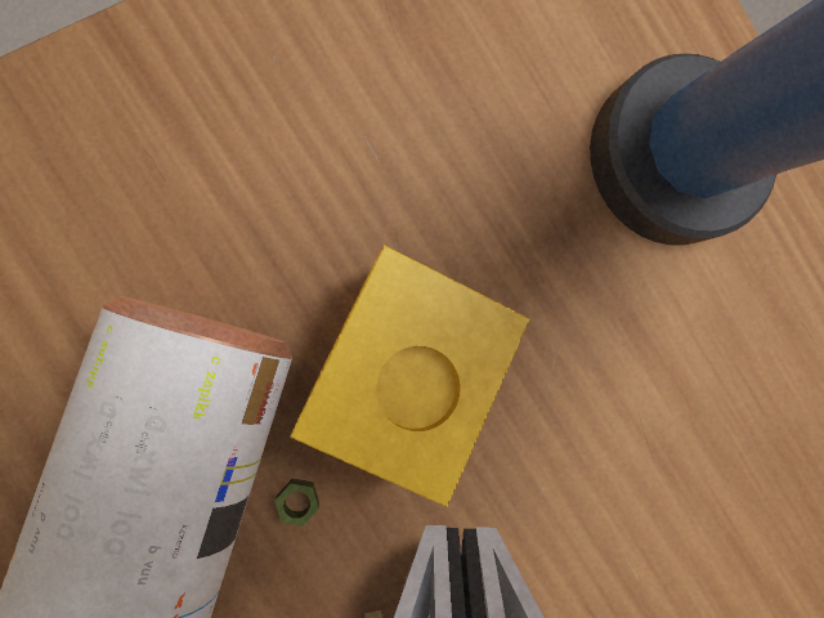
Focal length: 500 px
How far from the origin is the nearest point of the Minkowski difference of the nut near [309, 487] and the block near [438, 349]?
0.025 metres
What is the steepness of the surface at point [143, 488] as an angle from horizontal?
11 degrees
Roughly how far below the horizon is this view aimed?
80 degrees
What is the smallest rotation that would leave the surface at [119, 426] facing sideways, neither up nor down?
79 degrees
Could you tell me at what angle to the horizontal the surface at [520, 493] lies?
0 degrees
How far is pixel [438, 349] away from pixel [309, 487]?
0.089 metres
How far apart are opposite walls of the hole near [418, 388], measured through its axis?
0.029 metres
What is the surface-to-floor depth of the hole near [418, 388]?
0.006 metres
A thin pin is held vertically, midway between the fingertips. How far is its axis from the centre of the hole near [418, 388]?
0.028 metres
